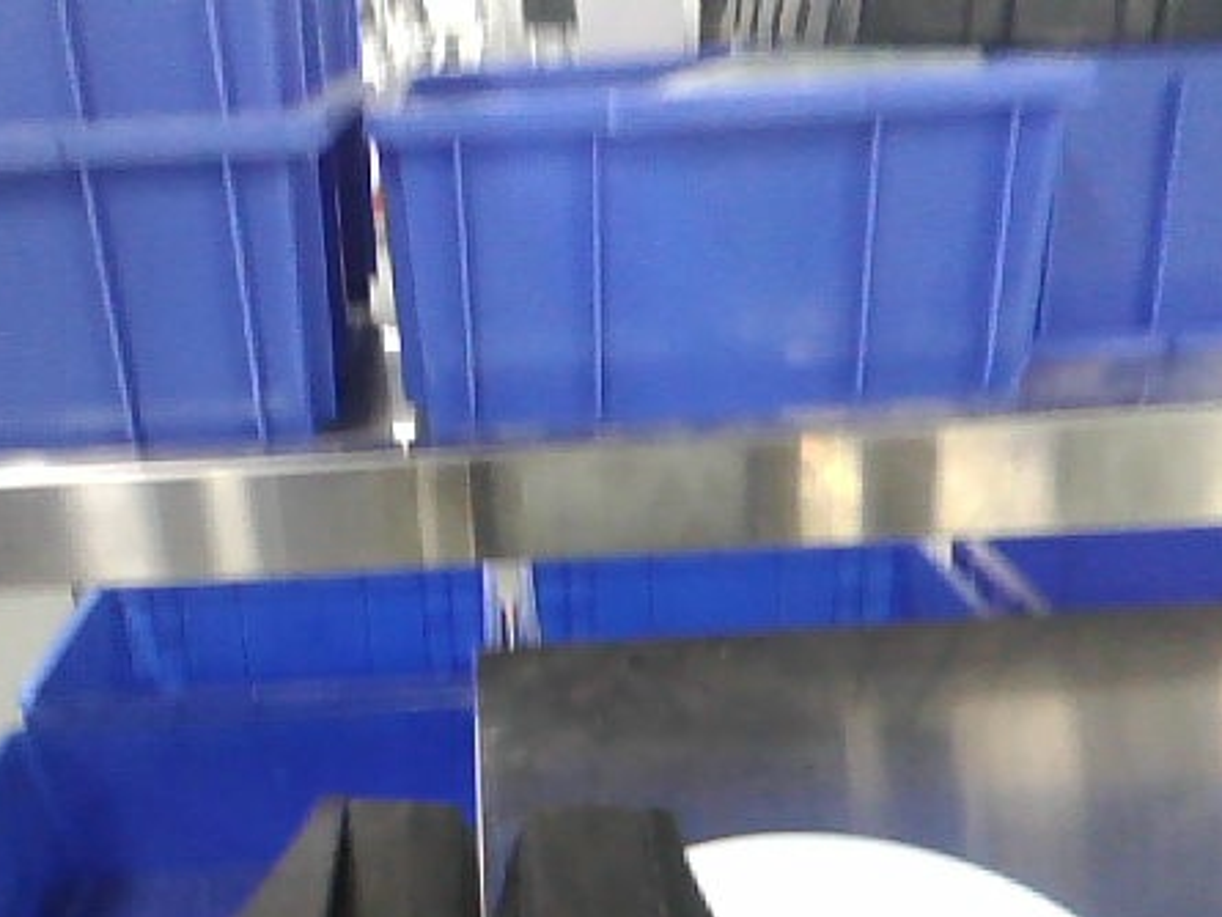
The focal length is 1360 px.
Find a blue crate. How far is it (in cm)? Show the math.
Pixel: (627, 248)
Edge pixels: (394, 261), (1043, 219)
Size in pixels = sqrt((1043 - 394)**2 + (261 - 219)**2) = 650 px
Real size ~ 31.5 cm
Distance from the camera = focal length * real size / size in pixels = 1360 * 31.5 / 650 = 65.9 cm
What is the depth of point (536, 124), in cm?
63.9
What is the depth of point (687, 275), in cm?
67.0
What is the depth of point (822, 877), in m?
0.48
